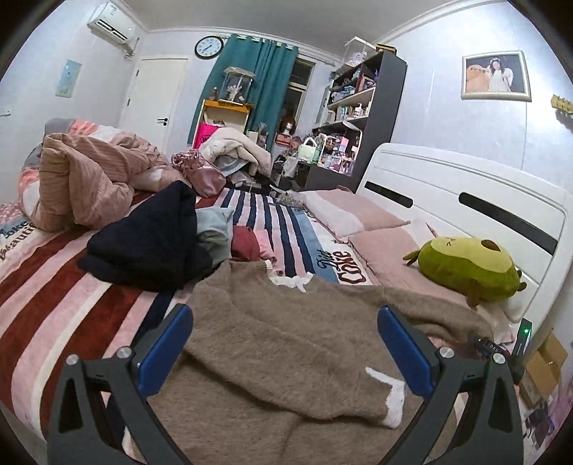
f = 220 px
<question>Could you work out the distance between the surface at (469, 306) and the surface at (377, 69)?</question>
<answer>About 199.2 cm</answer>
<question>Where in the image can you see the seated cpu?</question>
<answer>Can't see any seated cpu</answer>
<question>Can you see the white cuff? Write 1 for yes and 0 for no.</question>
<answer>1</answer>
<question>Find a dark navy garment and give the pixel.</question>
<answer>(150, 240)</answer>
<question>Camera-to-surface at (439, 200) range?</question>
<answer>About 86.3 cm</answer>
